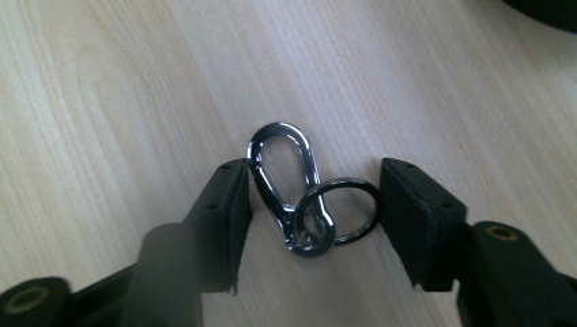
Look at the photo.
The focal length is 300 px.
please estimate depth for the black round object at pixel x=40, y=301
about 5.9 cm
